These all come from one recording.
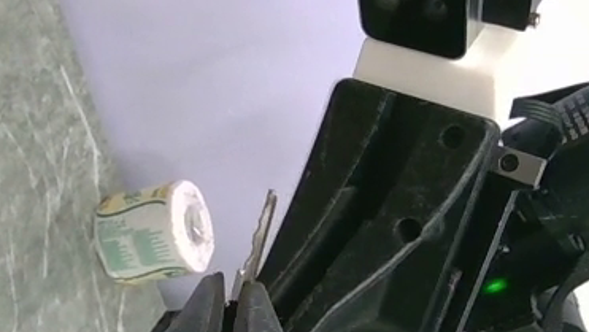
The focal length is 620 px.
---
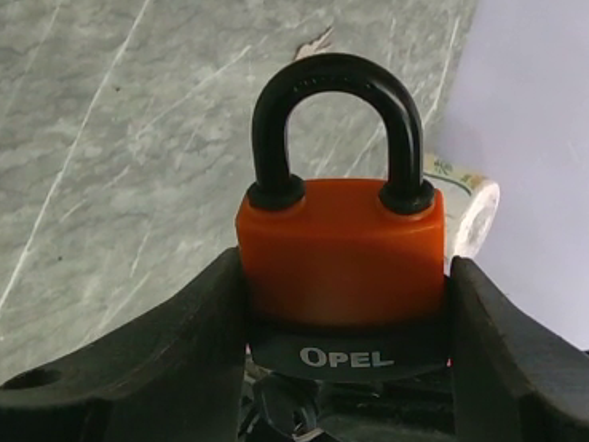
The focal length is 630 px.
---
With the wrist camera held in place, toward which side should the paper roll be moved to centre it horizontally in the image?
left

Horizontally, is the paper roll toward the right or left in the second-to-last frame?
left

